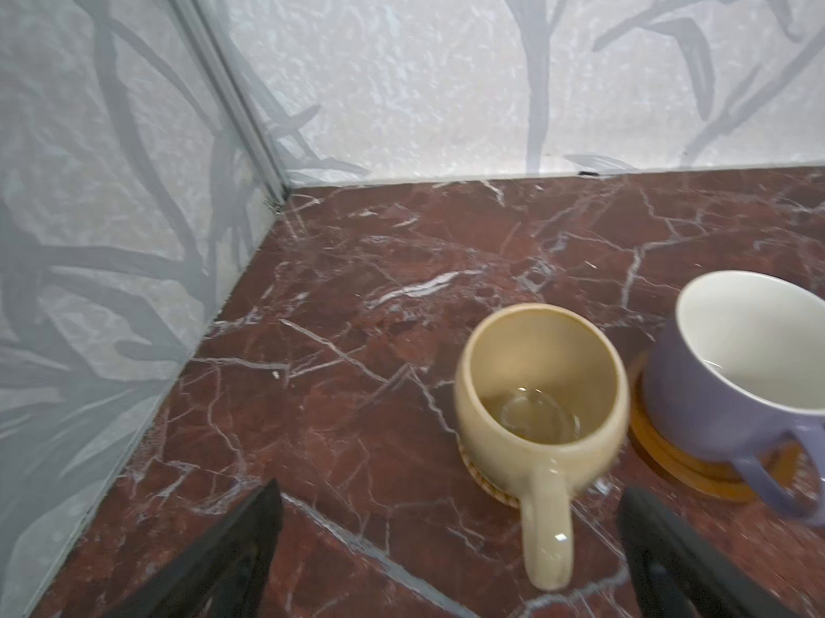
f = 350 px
what's the side-to-side gap from the fingers to the beige cup at (535, 347)
(in cm) Return JSON. Count right as positive. -> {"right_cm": 6.1}
Do we move right or left to line up with the smooth brown coaster at (714, 479)? Return JSON. -> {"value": "right"}
How much does the wrist need to advance for the fingertips to be even with the smooth brown coaster at (714, 479), in cm? Return JSON. -> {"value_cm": 9.2}
gripper pushed 20 cm where it points... still short of the beige cup at (535, 347)? Return JSON. -> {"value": false}
